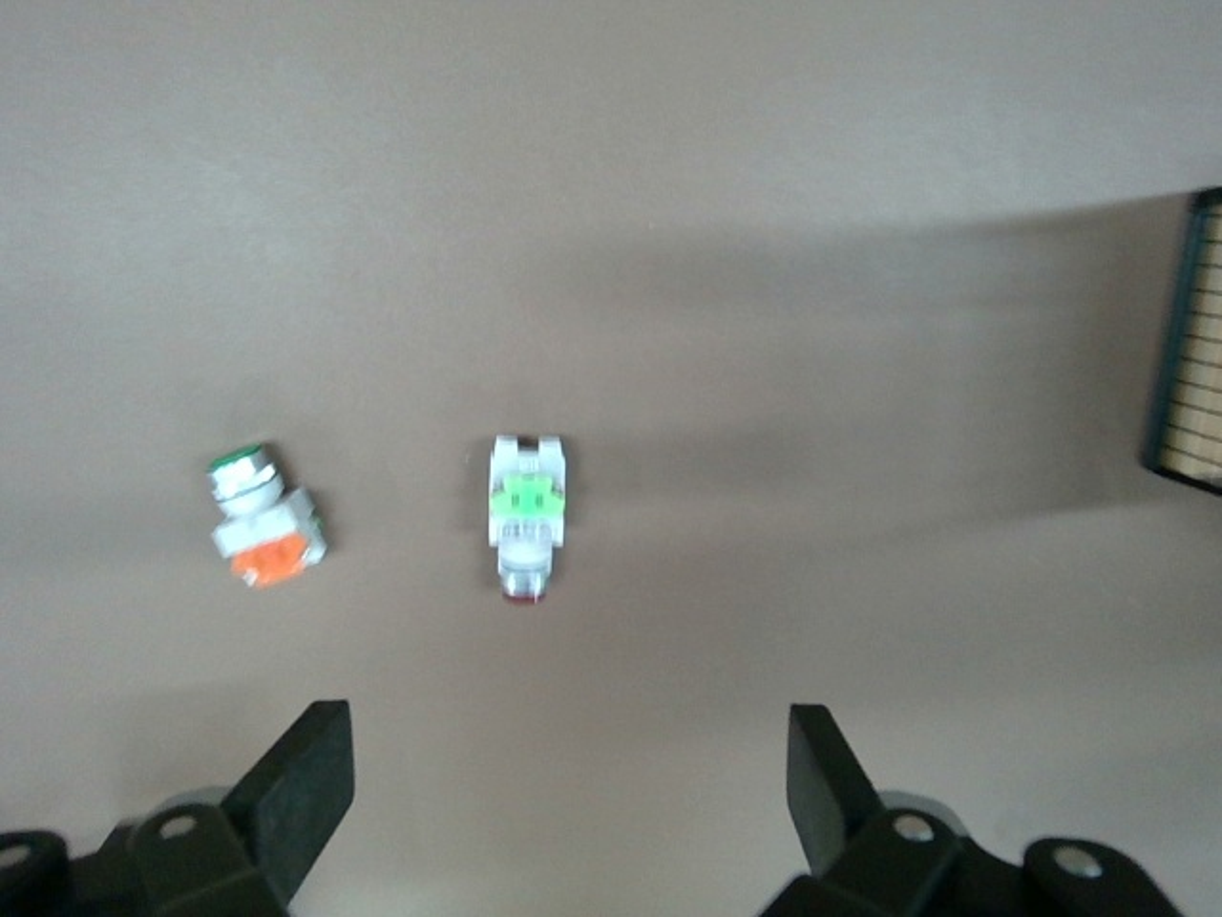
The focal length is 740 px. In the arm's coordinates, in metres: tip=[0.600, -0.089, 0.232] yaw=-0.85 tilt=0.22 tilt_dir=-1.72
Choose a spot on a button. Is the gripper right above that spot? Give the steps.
Button: pixel (527, 507)
Spot straight below the gripper: (535, 489)
Offset right in the picture ≈ -0.004 m
Offset up in the picture ≈ -0.009 m
Picture right, in the arm's axes = (cos(yaw), sin(yaw)) = (cos(-0.85), sin(-0.85)) = (0.660, -0.751)
Picture up, in the arm's axes = (-sin(yaw), cos(yaw)) = (0.751, 0.660)
Move = offset right × picture right + offset up × picture up = -0.004 × (0.660, -0.751) + (-0.009) × (0.751, 0.660) = (-0.009, -0.003) m
Goal = tip + move = (0.600, -0.089) + (-0.009, -0.003) = (0.591, -0.092) m
Length of the move = √((-0.009)² + (-0.003)²) = 0.009 m
Lined up (within 0.02 m)? 0.009 < 0.02, so yes
